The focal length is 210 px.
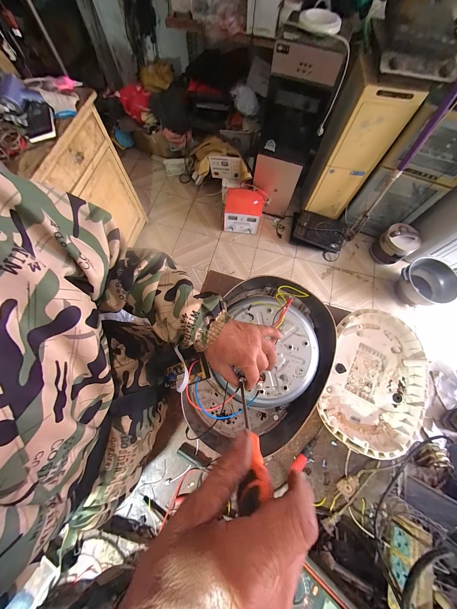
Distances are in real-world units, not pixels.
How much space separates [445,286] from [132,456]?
1.81m

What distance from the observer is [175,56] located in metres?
1.09

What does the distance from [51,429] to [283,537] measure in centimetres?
20.9

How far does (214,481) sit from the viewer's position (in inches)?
5.77

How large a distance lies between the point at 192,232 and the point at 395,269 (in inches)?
58.76

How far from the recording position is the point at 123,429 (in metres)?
0.33

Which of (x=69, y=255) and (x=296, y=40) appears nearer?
(x=69, y=255)

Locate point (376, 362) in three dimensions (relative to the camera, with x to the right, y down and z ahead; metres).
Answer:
(0.399, 0.157, 0.572)

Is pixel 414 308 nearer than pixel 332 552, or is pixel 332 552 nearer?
pixel 332 552

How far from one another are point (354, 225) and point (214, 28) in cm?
125.4

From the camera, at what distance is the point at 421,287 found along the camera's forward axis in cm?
141.4

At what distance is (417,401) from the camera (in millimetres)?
522

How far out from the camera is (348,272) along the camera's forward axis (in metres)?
1.53

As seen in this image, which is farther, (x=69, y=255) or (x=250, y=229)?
(x=250, y=229)

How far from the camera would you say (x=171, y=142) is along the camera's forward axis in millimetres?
1412

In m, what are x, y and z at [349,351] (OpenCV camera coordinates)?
(0.327, 0.126, 0.571)

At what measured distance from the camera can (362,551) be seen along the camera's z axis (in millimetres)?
463

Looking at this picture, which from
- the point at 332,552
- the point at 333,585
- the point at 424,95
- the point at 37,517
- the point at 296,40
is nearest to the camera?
the point at 37,517

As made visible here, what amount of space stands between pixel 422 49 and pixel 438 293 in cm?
120.9

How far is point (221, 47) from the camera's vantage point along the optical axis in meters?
0.97

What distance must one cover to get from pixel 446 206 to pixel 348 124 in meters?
0.83

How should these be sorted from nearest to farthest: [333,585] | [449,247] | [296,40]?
[333,585], [296,40], [449,247]

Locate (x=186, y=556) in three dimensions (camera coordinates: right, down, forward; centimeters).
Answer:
(-2.3, 13.8, 11.6)
